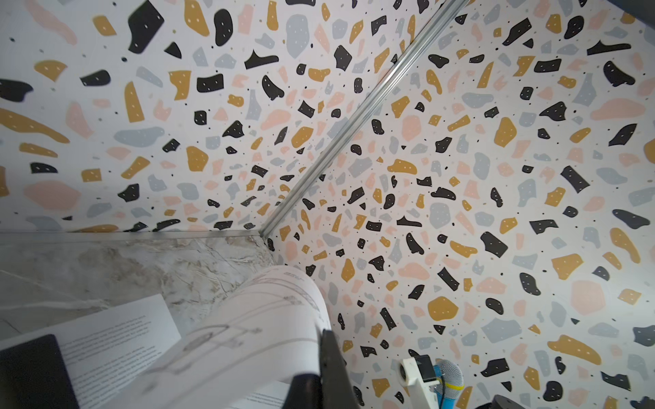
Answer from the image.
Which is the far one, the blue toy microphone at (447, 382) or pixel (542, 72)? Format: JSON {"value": "pixel (542, 72)"}
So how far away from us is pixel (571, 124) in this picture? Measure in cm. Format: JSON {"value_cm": 48.2}
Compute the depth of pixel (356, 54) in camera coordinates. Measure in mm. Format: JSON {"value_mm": 513}
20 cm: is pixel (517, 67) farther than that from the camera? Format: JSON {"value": true}
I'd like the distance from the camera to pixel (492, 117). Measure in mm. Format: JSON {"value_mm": 538}
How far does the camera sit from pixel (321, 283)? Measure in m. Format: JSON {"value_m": 0.708}
